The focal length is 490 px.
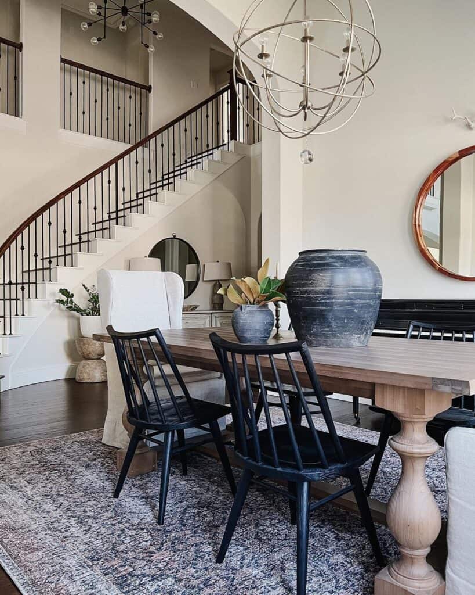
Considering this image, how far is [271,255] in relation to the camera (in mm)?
4922

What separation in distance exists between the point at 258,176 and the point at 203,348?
577 cm

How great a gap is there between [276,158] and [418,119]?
4.42 feet

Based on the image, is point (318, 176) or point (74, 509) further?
point (318, 176)

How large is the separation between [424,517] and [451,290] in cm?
284

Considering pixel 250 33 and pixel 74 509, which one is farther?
pixel 250 33

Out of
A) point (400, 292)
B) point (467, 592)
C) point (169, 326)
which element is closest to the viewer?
point (467, 592)

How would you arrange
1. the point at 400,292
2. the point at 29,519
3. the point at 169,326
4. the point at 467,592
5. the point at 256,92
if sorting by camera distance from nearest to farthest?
the point at 467,592, the point at 29,519, the point at 169,326, the point at 400,292, the point at 256,92

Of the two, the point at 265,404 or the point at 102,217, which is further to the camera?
the point at 102,217

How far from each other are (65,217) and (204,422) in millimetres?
5597

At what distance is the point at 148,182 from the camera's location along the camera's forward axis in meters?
7.97

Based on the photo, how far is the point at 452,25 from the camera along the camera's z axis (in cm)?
392

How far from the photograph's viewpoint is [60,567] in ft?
5.82

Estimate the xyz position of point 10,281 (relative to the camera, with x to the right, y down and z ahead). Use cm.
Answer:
(-265, -19, 574)

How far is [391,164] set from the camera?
14.3 feet

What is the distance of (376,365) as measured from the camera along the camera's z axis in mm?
1536

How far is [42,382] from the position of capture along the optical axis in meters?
5.73

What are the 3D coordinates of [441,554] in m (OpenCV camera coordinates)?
(0.67, 0.84, 1.62)

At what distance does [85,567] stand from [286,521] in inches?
33.0

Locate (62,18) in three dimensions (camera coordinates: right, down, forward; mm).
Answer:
(-2785, -4446, 7836)

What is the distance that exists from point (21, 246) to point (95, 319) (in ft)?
3.89

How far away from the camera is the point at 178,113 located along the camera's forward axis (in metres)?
8.45

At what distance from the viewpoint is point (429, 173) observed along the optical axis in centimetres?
409
